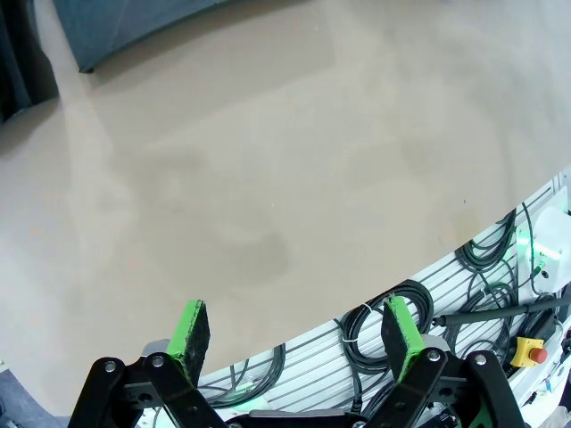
| the point at x=533, y=292 to the black stand at x=135, y=26 straight line | 877 mm |
| Euclidean the point at x=243, y=263–the point at x=89, y=25 | 241 mm |
| additional distance the point at x=243, y=263 beyond the black stand at x=135, y=26 | 117 mm |
| depth of the point at x=516, y=340 | 617 mm |
| farther target (the point at x=89, y=25, the point at x=136, y=261) | the point at x=136, y=261 |
| the point at x=352, y=370 z distance from camera | 516 mm |
| the point at x=352, y=370 ↔ the point at x=112, y=277 distance | 430 mm |
